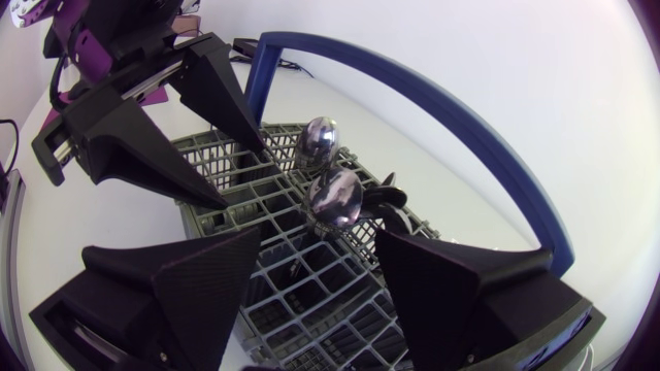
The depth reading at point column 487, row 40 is 41.1 cm.
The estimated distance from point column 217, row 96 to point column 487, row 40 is 63.1 cm.
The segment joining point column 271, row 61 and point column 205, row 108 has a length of 5.9 cm.
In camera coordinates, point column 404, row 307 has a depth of 7.2 cm.
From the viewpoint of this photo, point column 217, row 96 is 14.2 cm away.
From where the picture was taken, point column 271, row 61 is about 15.3 cm away.
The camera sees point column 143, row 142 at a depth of 8.1 cm.
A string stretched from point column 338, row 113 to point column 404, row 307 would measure 58.4 cm.
